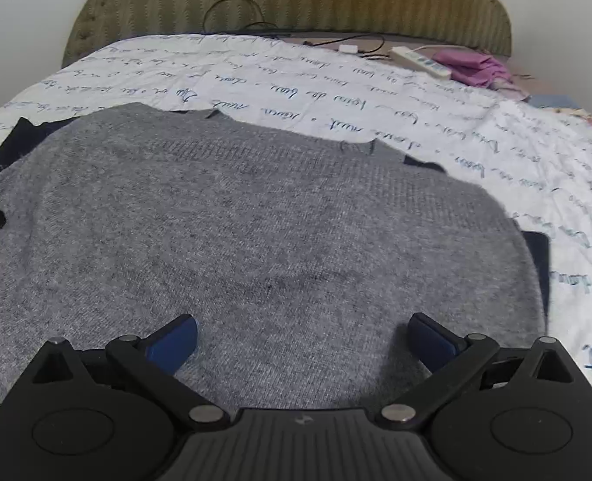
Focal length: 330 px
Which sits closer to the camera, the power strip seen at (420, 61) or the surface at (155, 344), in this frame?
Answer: surface at (155, 344)
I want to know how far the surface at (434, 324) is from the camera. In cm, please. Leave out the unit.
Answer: 11.0
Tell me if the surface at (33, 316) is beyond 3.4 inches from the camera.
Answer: Yes
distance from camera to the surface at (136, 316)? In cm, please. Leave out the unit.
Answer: 14.1
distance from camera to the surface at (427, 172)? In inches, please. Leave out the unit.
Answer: 9.0
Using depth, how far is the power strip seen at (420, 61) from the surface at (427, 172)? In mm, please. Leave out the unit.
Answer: 623
